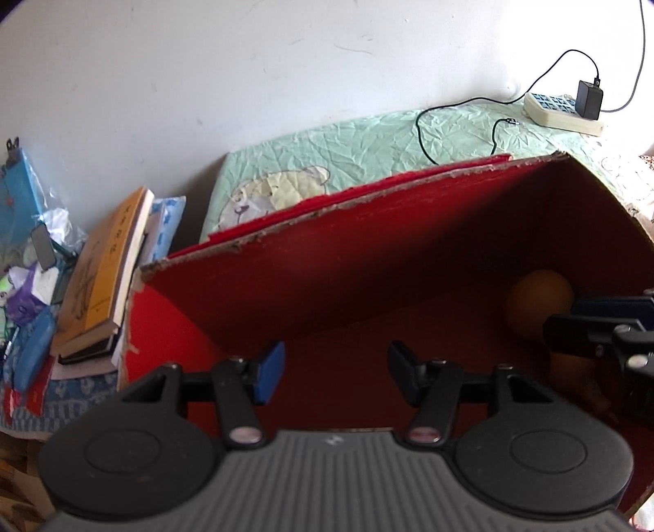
Which is at a greater distance from the camera, point x=181, y=288 or point x=480, y=66? Format: JSON
Answer:
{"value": "point x=480, y=66"}
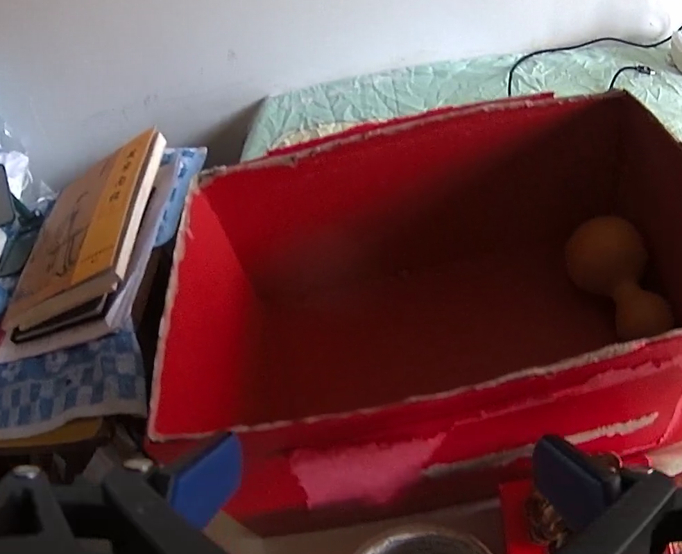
Which is at a greater distance from the camera, point x=474, y=83 or point x=353, y=278? Format: JSON
Answer:
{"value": "point x=474, y=83"}
